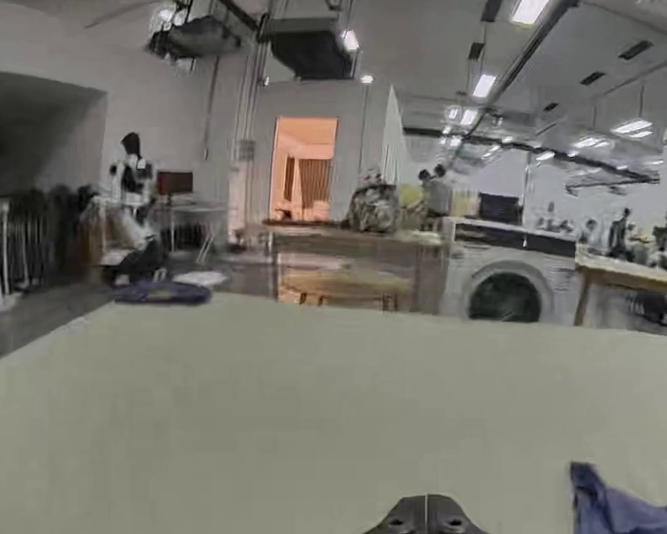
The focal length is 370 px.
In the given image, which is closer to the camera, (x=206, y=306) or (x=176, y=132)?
(x=206, y=306)

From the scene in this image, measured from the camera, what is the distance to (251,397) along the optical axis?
0.57 m

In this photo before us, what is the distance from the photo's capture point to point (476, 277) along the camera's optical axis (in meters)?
1.55

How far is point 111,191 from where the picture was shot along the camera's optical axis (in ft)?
11.00

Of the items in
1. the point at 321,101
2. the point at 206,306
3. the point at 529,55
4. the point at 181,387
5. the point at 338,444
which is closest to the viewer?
the point at 338,444

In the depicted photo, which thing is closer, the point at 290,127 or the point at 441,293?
the point at 441,293

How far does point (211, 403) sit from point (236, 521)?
24.5 cm

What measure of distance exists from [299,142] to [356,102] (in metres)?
1.23

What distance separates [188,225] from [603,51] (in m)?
8.98

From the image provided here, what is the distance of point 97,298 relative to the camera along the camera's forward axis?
128.48 inches

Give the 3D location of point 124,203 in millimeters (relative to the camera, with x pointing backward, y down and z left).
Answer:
(-3481, -714, 2154)

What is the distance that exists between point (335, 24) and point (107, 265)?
14.047 ft

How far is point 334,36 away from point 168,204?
11.137 ft

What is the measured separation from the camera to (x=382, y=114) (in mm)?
6317

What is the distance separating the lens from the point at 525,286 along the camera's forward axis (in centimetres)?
151.9

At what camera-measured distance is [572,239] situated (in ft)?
4.74

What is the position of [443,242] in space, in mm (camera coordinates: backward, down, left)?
(-1601, -115, -482)

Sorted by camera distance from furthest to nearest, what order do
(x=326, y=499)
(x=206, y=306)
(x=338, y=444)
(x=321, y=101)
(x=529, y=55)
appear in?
(x=321, y=101)
(x=529, y=55)
(x=206, y=306)
(x=338, y=444)
(x=326, y=499)

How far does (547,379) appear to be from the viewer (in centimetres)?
65.8

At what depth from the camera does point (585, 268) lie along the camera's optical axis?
1.44 m

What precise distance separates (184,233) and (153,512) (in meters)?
5.66

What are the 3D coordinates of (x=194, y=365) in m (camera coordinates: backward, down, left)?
(-0.669, 0.175, 0.271)

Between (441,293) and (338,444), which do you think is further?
(441,293)
